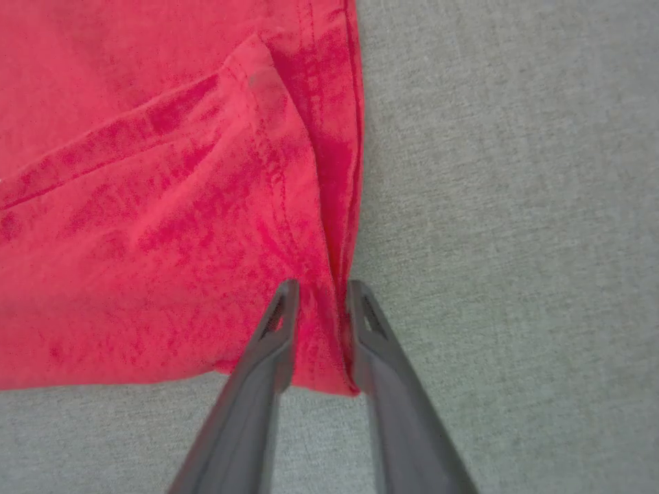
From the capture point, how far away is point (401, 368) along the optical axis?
0.226ft

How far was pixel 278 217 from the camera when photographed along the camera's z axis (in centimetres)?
11.1

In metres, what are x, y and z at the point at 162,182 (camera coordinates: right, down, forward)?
(-0.061, -0.023, 0.121)

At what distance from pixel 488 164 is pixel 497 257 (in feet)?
0.108

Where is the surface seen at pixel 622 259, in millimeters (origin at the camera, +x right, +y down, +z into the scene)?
(100, 4, 114)

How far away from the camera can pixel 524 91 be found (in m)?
0.121

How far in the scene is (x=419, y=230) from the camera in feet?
0.394

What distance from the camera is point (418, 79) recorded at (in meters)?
0.124

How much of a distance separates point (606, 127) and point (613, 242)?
41 mm

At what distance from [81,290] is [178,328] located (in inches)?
1.44

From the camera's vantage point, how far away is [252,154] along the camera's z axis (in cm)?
11.1

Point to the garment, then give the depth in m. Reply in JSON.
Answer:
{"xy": [92, 137], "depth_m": 0.123}

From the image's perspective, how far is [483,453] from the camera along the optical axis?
11.5 centimetres

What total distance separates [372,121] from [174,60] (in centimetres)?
7.9

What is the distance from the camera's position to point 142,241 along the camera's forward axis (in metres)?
0.118
